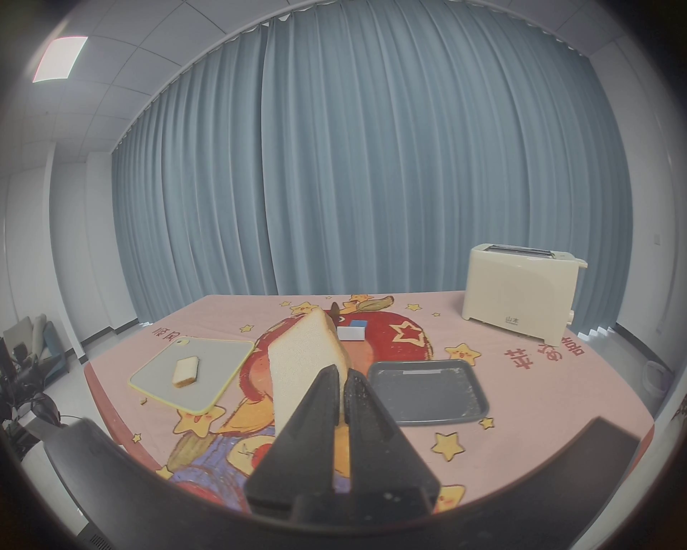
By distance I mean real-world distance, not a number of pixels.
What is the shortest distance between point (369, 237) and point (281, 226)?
1.744ft

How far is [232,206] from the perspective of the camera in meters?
1.103

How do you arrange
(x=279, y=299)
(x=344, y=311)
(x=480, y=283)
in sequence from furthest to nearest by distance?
(x=279, y=299)
(x=344, y=311)
(x=480, y=283)

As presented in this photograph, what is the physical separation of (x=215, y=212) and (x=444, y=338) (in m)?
1.513

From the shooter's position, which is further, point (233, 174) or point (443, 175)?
point (233, 174)

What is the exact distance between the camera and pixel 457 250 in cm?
95.1

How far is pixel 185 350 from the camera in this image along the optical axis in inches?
13.15

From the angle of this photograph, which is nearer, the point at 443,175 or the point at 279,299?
the point at 279,299

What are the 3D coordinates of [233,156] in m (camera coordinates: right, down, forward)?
(-0.734, -0.799, 1.004)

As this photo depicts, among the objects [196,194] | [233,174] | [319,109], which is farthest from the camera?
[196,194]

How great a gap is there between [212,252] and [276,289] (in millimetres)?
644

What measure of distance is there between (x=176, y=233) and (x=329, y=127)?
1.546 m

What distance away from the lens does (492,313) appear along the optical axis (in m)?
0.316

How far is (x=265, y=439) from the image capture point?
0.554 feet

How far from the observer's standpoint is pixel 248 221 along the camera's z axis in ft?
3.642

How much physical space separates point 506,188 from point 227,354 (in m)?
1.375

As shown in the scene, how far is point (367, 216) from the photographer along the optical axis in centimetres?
98.7

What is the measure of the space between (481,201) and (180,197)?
2189 millimetres

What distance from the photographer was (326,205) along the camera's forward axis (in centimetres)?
103.7

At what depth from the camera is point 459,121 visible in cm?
71.5

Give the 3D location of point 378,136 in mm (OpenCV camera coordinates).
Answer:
(191, -744, 847)

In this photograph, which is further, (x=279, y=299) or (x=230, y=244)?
(x=230, y=244)

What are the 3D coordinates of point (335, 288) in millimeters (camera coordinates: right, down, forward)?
(-49, 86, 1171)
